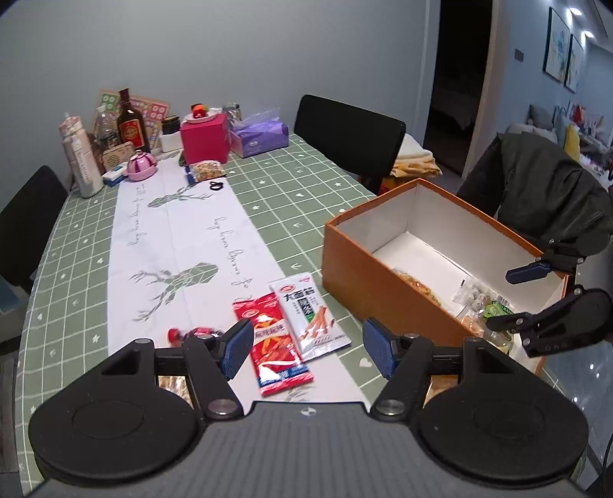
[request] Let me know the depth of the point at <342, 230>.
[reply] Approximately 37.4cm.
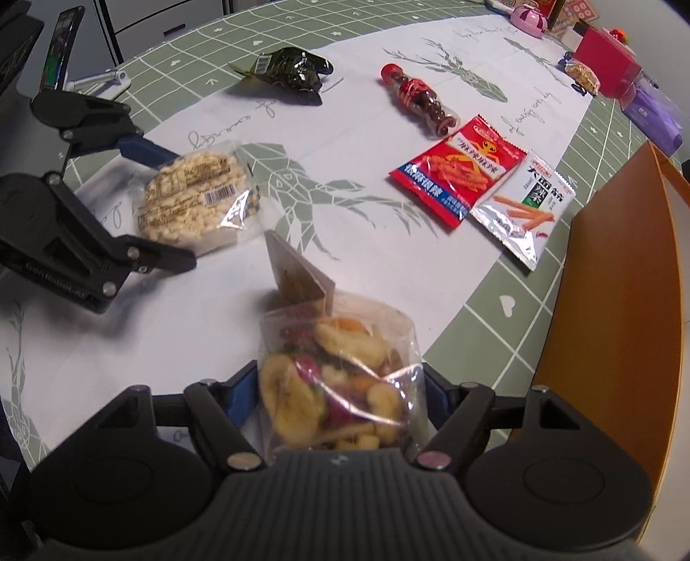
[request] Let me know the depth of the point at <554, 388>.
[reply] Approximately 15.2cm.
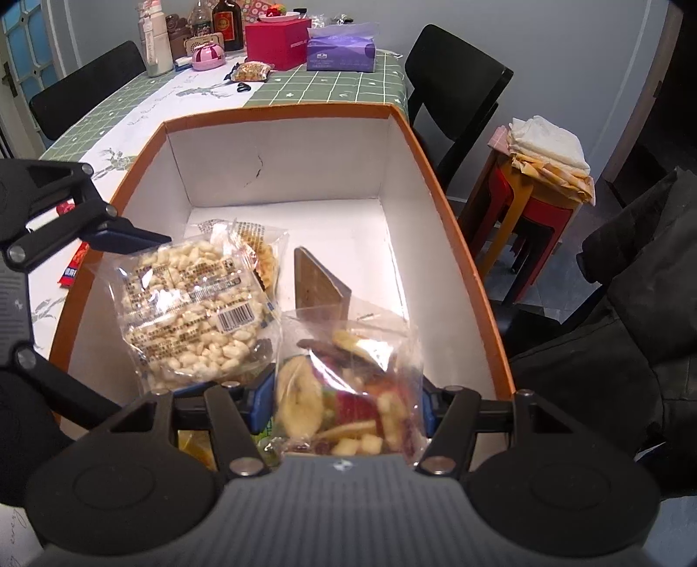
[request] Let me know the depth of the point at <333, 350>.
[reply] Approximately 11.9cm.
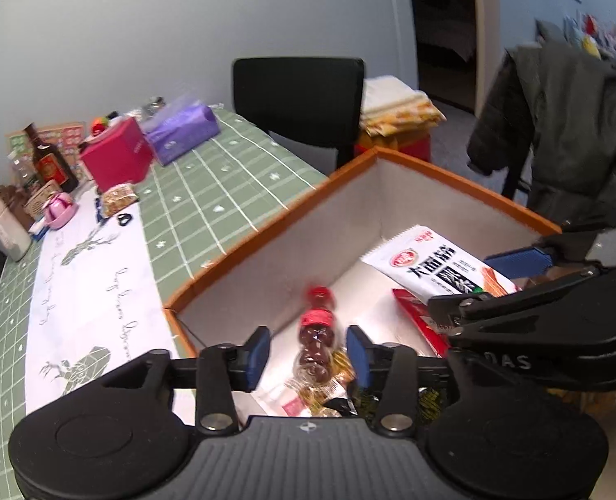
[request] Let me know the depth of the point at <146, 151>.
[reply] Approximately 60.8cm.
